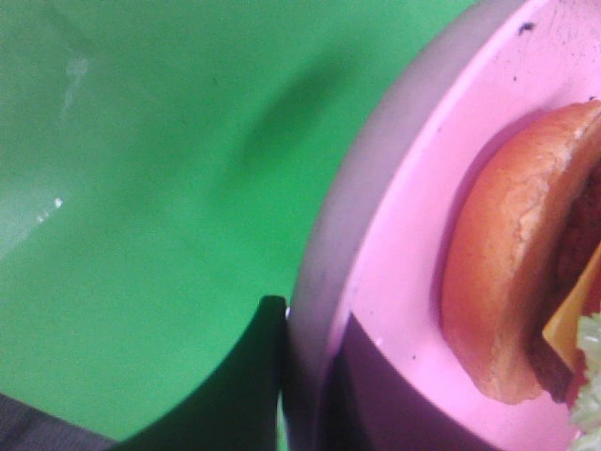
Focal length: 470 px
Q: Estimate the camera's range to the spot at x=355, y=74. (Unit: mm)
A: ~242mm
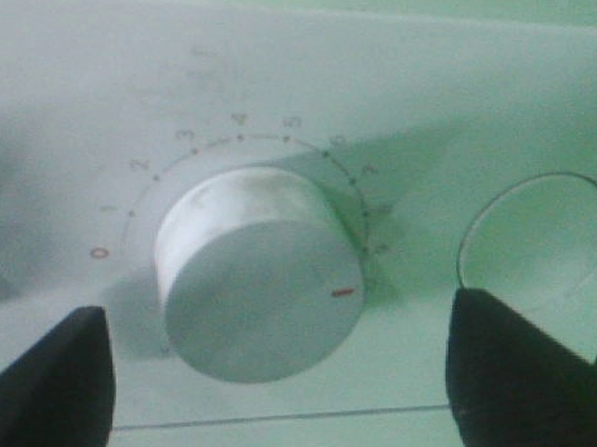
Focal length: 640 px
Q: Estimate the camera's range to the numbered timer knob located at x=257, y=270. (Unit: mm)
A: ~109mm
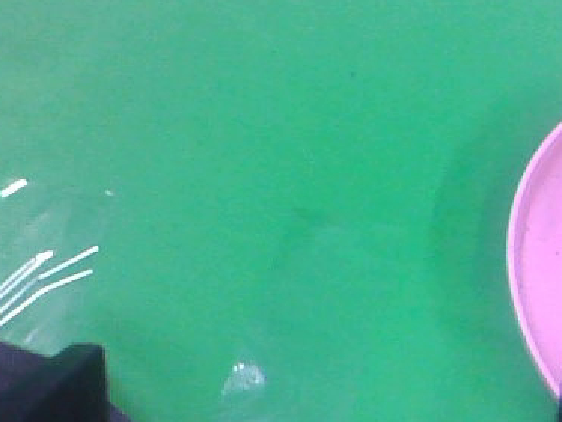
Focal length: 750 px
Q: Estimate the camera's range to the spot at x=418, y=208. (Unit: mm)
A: ~368mm
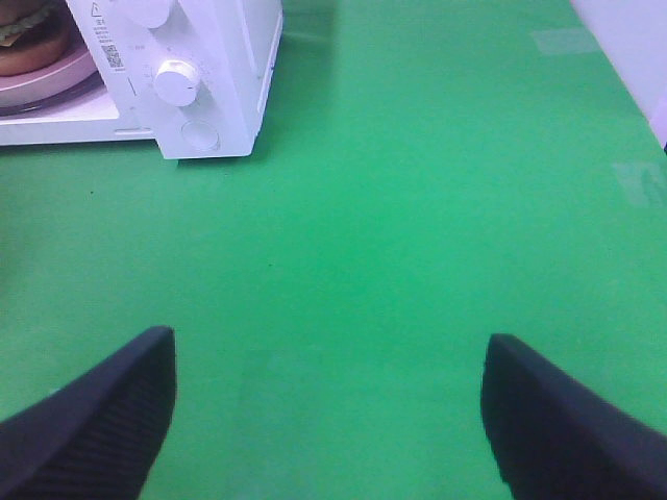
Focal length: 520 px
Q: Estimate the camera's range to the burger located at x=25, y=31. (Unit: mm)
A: ~574mm
